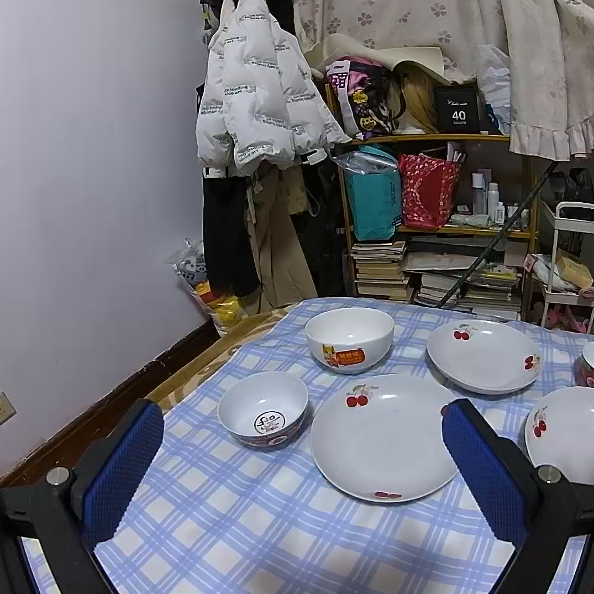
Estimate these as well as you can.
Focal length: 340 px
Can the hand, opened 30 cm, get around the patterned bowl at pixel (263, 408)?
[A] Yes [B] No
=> [A] Yes
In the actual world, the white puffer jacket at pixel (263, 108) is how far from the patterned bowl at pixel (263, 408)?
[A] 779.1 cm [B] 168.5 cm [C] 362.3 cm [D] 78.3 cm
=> [D] 78.3 cm
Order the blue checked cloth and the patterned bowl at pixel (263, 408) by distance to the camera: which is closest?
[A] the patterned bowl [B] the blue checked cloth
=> [B] the blue checked cloth
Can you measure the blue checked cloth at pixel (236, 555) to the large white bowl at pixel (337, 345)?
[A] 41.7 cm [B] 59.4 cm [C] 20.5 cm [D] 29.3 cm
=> [D] 29.3 cm
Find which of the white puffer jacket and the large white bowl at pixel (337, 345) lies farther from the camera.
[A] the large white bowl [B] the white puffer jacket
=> [B] the white puffer jacket
